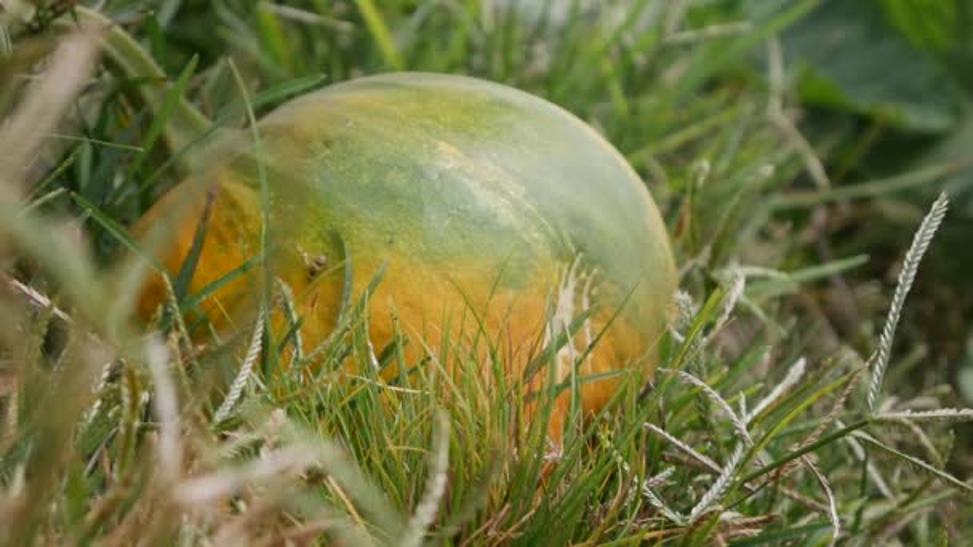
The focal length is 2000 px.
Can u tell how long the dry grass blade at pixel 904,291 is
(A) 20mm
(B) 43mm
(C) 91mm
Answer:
(C) 91mm
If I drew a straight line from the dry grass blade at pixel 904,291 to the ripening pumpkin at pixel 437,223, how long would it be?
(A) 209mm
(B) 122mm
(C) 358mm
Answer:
(A) 209mm
